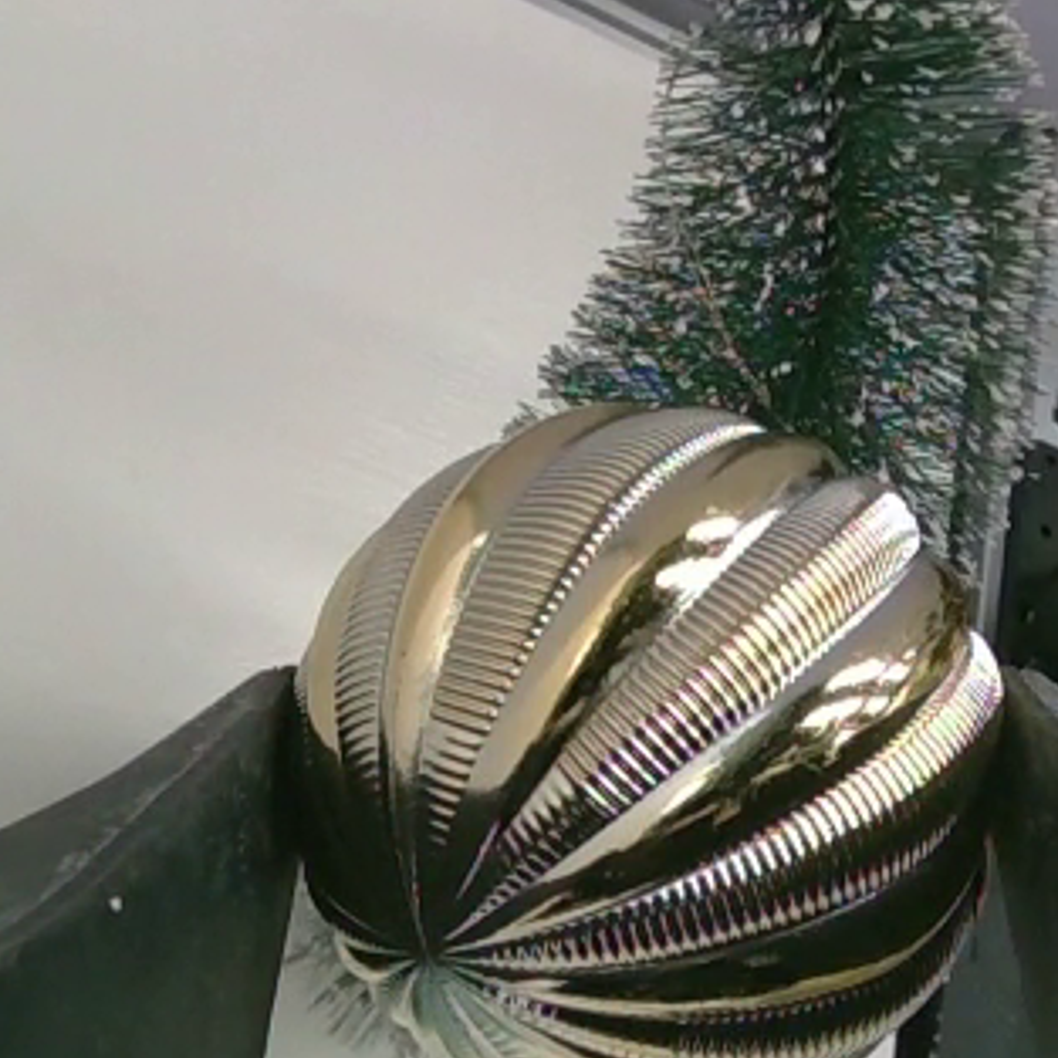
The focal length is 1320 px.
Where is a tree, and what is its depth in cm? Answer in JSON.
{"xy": [829, 268], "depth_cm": 21.8}
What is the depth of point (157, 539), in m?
0.48
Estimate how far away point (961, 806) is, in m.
0.13
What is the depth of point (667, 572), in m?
0.12
